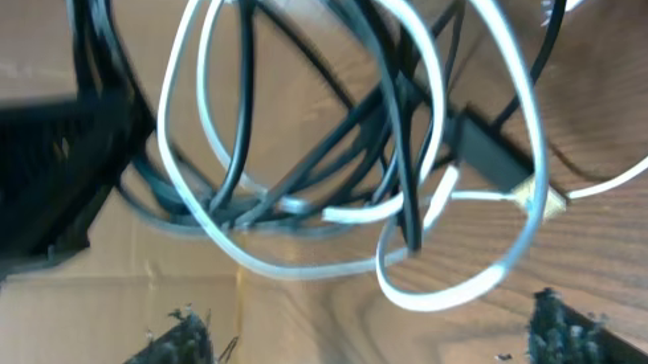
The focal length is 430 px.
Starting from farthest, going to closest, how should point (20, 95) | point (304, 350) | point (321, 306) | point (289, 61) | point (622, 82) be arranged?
point (20, 95), point (289, 61), point (304, 350), point (321, 306), point (622, 82)

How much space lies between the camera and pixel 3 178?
7.03 inches

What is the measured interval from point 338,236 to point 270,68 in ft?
1.50

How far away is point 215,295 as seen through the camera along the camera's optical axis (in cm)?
92.4

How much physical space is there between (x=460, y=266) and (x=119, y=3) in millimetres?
891

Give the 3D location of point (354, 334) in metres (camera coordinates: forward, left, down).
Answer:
(0.401, -0.029, 0.143)

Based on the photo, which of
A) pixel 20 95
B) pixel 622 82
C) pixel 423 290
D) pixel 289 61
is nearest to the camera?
pixel 622 82

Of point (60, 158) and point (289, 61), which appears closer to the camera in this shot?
point (60, 158)

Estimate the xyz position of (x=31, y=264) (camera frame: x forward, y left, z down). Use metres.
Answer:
(0.195, 0.127, 0.036)

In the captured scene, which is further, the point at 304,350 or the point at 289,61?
the point at 289,61

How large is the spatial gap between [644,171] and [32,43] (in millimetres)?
981

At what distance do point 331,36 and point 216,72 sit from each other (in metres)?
0.51

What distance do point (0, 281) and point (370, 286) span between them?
26.1 cm

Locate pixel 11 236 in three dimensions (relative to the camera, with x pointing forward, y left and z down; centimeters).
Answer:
(17.6, 12.1, 2.1)

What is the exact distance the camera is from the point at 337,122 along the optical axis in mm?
476

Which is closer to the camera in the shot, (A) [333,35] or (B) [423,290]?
(B) [423,290]

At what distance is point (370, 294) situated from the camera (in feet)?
1.23

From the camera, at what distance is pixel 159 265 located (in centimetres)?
89.0

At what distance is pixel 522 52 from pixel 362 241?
8.89 inches

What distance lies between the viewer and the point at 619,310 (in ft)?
0.54

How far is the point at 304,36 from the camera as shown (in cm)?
62.1

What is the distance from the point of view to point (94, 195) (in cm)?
19.6

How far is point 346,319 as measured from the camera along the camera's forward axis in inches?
16.50
